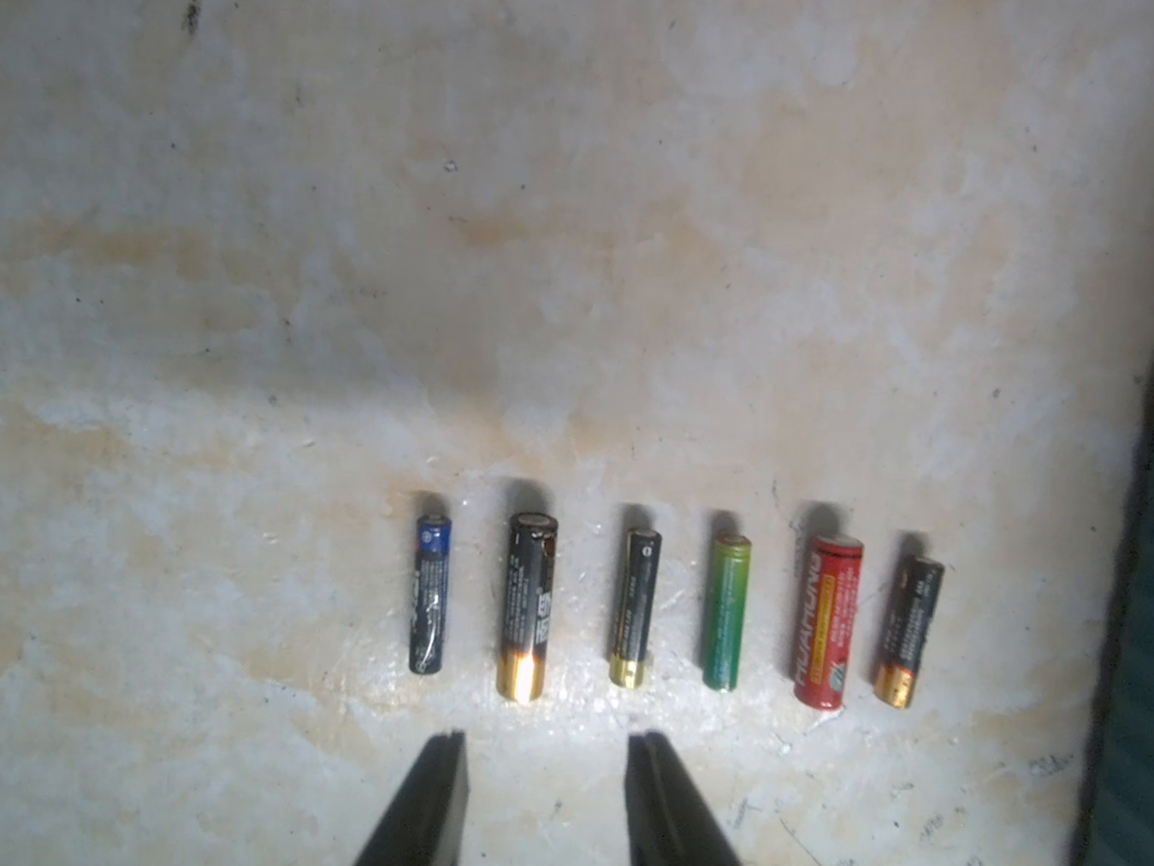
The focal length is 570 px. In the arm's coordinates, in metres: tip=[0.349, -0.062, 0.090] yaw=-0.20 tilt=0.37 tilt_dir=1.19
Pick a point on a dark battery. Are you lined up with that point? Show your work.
Dark battery: pixel (630, 642)
Going straight down, the gripper lands at: (546, 605)
Offset right in the picture ≈ 0.024 m
Offset up in the picture ≈ -0.012 m
Picture right, in the arm's axes = (cos(yaw), sin(yaw)) = (cos(-0.20), sin(-0.20)) = (0.980, -0.199)
Picture up, in the arm's axes = (-sin(yaw), cos(yaw)) = (0.199, 0.980)
Move = offset right · picture right + offset up · picture up = 0.024 · (0.980, -0.199) + (-0.012) · (0.199, 0.980) = (0.021, -0.017) m
New position = tip + move = (0.349, -0.062) + (0.021, -0.017) = (0.370, -0.079) m
Distance to move = √(0.021² + (-0.017)²) = 0.027 m
Lined up (within 0.02 m)? 0.027 ≥ 0.02, so no
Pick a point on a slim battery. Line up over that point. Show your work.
Slim battery: pixel (430, 578)
Going straight down, the gripper lands at: (546, 605)
Offset right in the picture ≈ -0.032 m
Offset up in the picture ≈ 0.008 m
Picture right, in the arm's axes = (cos(yaw), sin(yaw)) = (cos(-0.20), sin(-0.20)) = (0.980, -0.199)
Picture up, in the arm's axes = (-sin(yaw), cos(yaw)) = (0.199, 0.980)
Move = offset right · picture right + offset up · picture up = -0.032 · (0.980, -0.199) + 0.008 · (0.199, 0.980) = (-0.030, 0.014) m
New position = tip + move = (0.349, -0.062) + (-0.030, 0.014) = (0.319, -0.048) m
Distance to move = √((-0.030)² + 0.014²) = 0.033 m
Lined up already (within 0.02 m)? 0.033 ≥ 0.02, so no
